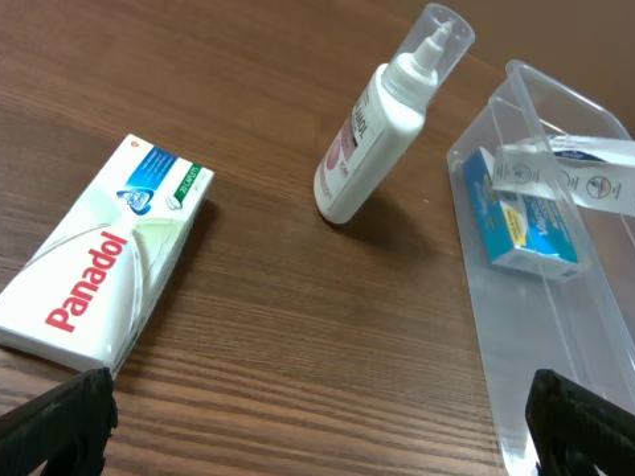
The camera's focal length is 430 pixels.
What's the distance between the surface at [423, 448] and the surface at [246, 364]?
10.9 cm
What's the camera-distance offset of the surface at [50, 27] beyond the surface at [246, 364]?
7.3 cm
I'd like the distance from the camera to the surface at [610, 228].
35.0 cm
